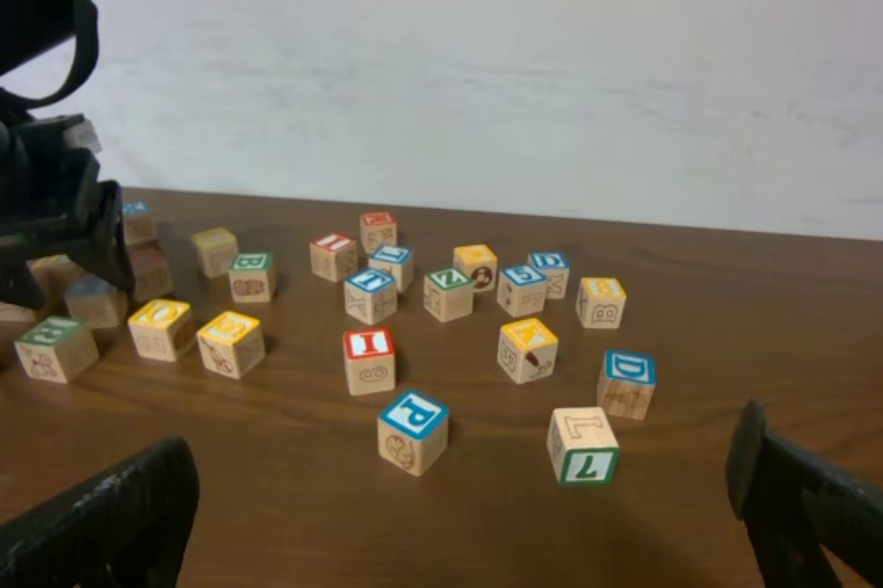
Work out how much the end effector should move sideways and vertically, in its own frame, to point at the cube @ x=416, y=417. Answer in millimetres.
25 left, then 113 down
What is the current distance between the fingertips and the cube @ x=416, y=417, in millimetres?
202
